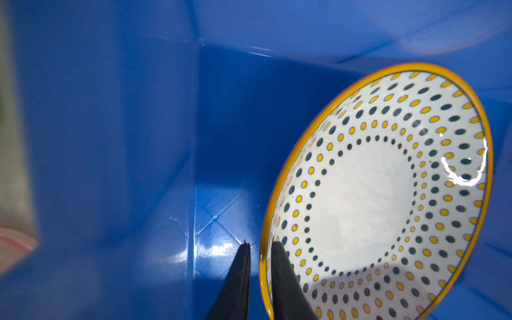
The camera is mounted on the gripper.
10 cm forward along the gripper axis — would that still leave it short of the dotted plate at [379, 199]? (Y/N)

N

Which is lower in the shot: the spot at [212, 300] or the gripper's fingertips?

The spot at [212, 300]

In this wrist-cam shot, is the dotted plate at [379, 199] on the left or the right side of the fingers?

Right

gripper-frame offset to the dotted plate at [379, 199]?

Right 11.1 cm, down 2.0 cm and forward 6.6 cm

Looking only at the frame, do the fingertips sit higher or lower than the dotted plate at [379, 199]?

Lower

